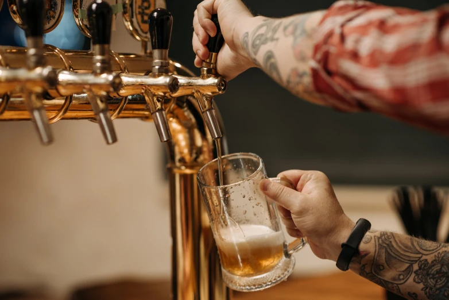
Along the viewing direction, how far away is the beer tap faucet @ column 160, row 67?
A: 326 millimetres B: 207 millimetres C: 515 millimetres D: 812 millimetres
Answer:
D
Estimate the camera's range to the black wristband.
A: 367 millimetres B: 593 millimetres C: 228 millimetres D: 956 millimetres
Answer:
D
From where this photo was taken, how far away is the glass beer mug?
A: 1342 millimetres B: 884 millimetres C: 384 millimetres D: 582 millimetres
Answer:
B
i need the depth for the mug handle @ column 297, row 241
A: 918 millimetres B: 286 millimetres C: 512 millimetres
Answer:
A
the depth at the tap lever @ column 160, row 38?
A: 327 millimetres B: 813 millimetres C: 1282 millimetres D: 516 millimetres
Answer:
B
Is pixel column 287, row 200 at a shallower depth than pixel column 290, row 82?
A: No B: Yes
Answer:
A
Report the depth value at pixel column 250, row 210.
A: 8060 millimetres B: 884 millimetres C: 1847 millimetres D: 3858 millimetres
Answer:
B
